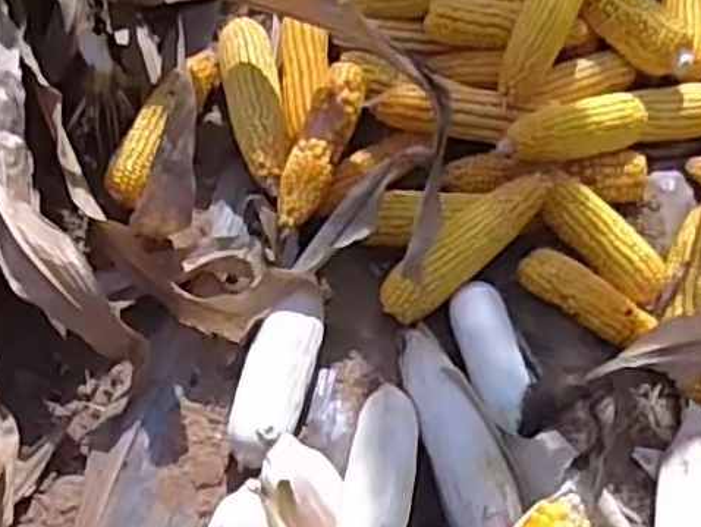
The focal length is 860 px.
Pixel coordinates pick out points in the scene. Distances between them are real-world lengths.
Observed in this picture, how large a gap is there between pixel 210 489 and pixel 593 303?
0.39 m

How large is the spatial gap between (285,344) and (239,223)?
0.16 meters

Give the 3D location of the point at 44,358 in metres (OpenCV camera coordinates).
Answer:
(-0.306, 0.096, 0.833)

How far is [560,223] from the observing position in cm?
84.6

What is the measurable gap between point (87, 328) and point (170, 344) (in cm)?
8.5

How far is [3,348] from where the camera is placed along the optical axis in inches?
32.02

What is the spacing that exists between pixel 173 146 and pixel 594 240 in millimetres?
405

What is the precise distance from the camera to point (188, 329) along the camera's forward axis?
2.657ft

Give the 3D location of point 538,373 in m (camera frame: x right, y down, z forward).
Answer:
(0.172, 0.105, 0.812)

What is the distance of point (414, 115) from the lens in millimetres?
872

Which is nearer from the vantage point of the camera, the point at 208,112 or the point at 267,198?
the point at 267,198

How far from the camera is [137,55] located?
3.241 ft

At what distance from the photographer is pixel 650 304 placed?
33.25 inches

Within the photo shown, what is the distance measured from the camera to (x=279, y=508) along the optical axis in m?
0.66

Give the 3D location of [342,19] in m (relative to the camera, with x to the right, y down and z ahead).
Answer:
(-0.011, -0.215, 0.823)

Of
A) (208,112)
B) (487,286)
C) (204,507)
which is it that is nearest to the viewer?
(204,507)

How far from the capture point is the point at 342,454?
755 mm

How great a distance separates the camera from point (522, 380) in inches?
28.61

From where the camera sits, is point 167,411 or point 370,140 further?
point 370,140

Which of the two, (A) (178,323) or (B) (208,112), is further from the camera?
(B) (208,112)

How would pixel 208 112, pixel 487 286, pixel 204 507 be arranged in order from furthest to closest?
pixel 208 112 > pixel 487 286 > pixel 204 507

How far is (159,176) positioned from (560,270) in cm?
37.7

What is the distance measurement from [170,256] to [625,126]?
44.8 centimetres
